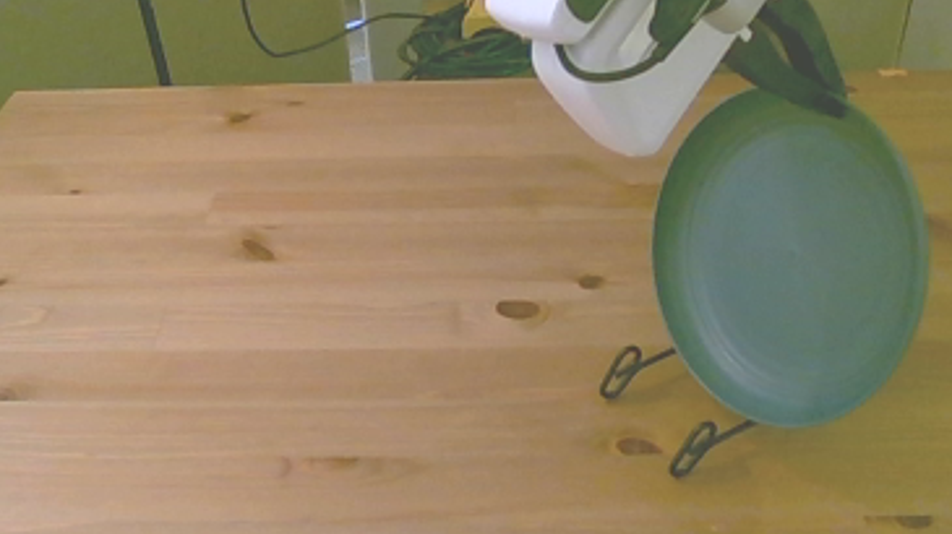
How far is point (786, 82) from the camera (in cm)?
53.1
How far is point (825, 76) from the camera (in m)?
0.542
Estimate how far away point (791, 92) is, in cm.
53.4
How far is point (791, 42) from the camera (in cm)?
52.6
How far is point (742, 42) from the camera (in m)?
0.511
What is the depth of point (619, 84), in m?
0.476
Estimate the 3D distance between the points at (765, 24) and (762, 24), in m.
0.014
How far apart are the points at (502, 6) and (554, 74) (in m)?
0.039
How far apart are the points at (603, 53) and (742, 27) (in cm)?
8.7
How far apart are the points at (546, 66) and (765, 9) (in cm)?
12.3
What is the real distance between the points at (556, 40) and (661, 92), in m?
0.072
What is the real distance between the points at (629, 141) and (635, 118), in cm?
1.1
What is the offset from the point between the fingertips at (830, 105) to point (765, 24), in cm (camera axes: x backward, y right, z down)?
3.7, -4.7, -4.0
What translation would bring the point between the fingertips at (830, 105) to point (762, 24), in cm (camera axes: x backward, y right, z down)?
5.0, -5.2, -3.8
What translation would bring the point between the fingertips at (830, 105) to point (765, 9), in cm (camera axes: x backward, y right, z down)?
5.2, -5.1, -4.6
